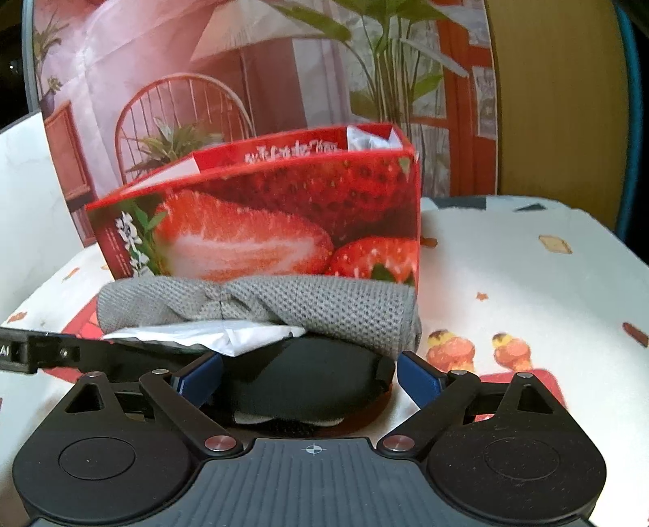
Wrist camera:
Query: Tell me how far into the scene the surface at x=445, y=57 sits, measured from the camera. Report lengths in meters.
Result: Approximately 0.413 m.
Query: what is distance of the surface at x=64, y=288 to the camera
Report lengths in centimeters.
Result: About 39.4 cm.
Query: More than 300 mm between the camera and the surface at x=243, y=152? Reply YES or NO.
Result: YES
